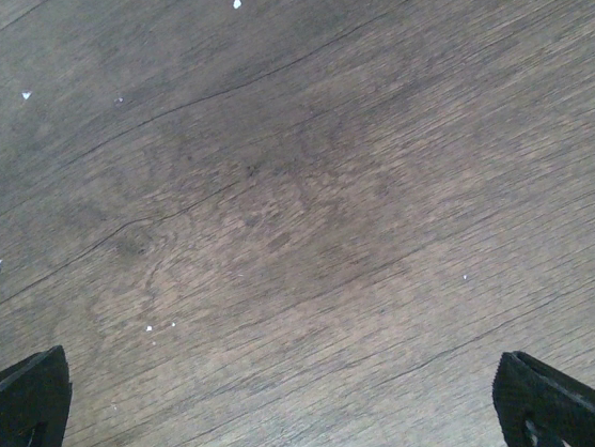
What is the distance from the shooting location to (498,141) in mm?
180

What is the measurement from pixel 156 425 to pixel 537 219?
0.190 meters

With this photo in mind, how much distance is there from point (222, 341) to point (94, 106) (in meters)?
0.129

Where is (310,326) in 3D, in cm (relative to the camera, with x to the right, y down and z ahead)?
(0.6, 4.5, 18.2)

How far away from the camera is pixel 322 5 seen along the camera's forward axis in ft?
0.632

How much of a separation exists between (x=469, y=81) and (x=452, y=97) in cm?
1.0

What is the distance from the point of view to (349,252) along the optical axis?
183 millimetres

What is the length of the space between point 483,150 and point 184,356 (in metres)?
0.160

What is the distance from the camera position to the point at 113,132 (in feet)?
0.653

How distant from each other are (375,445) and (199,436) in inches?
3.06

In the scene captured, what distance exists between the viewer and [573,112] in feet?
0.581

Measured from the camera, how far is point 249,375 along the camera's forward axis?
0.603 ft

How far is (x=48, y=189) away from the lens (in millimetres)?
201

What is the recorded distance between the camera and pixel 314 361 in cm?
18.1

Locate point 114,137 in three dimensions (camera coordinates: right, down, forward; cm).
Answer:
(-8.8, -4.1, 19.9)

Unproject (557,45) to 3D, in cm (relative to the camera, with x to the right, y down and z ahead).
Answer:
(11.1, -7.6, 18.0)

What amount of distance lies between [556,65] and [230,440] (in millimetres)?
216

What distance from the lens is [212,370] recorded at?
0.186 meters
